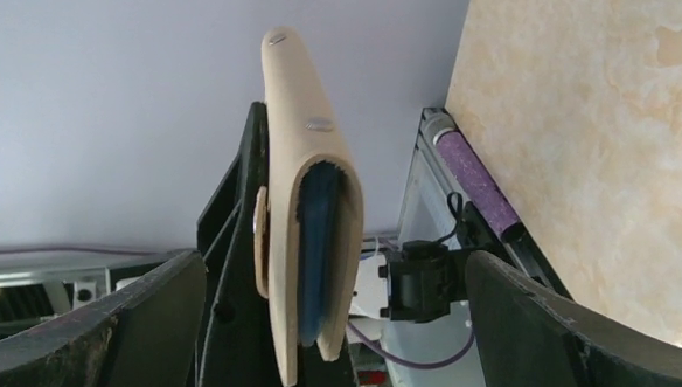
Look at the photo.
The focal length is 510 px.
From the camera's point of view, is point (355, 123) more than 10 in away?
Yes

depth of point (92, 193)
31.5 in

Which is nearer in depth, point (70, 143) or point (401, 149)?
Point (70, 143)

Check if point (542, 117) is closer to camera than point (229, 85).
Yes

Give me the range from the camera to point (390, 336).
43.1 in

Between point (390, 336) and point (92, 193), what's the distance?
25.8 in

